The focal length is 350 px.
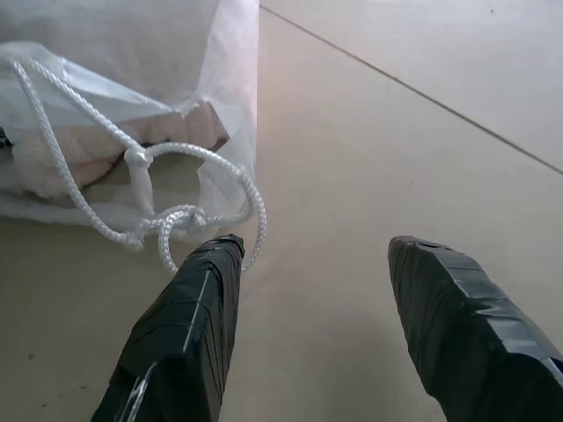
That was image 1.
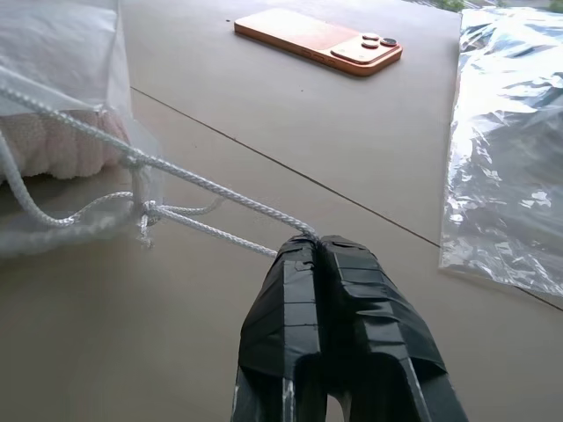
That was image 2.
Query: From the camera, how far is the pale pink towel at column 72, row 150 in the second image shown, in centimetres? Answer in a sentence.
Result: The depth of the pale pink towel at column 72, row 150 in the second image shown is 15.7 cm.
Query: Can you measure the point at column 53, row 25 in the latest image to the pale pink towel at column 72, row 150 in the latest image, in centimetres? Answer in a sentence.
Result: A string stretched from the point at column 53, row 25 in the latest image to the pale pink towel at column 72, row 150 in the latest image would measure 5.1 cm.
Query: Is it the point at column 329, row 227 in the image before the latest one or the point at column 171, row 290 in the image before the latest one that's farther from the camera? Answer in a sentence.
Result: Between the point at column 171, row 290 in the image before the latest one and the point at column 329, row 227 in the image before the latest one, the one that lies farther from the camera is the point at column 329, row 227 in the image before the latest one.
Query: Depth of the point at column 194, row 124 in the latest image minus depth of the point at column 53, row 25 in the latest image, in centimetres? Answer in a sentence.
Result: The front-to-back separation from the point at column 53, row 25 in the latest image back to the point at column 194, row 124 in the latest image is 9.5 cm.
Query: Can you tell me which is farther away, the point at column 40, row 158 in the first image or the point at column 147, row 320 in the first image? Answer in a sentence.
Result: Of the pair the point at column 40, row 158 in the first image and the point at column 147, row 320 in the first image, the one farther out is the point at column 40, row 158 in the first image.
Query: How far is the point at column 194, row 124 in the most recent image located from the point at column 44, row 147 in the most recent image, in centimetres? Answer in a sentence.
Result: Measured point to point, the point at column 194, row 124 in the most recent image and the point at column 44, row 147 in the most recent image are 9.6 cm apart.
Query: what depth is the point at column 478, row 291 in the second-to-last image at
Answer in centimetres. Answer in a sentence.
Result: Looking through the camera, the point at column 478, row 291 in the second-to-last image is about 6.3 cm away.
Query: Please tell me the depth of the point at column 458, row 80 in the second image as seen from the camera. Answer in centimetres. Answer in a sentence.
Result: The distance between the lens and the point at column 458, row 80 in the second image is 26.7 cm.
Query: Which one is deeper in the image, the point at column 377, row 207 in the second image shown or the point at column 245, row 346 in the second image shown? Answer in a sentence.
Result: Comparing how far the point at column 245, row 346 in the second image shown and the point at column 377, row 207 in the second image shown are from the camera, the farther is the point at column 377, row 207 in the second image shown.
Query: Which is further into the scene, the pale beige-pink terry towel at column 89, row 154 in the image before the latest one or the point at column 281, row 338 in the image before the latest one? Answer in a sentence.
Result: Between the pale beige-pink terry towel at column 89, row 154 in the image before the latest one and the point at column 281, row 338 in the image before the latest one, the greater distance from the camera belongs to the pale beige-pink terry towel at column 89, row 154 in the image before the latest one.
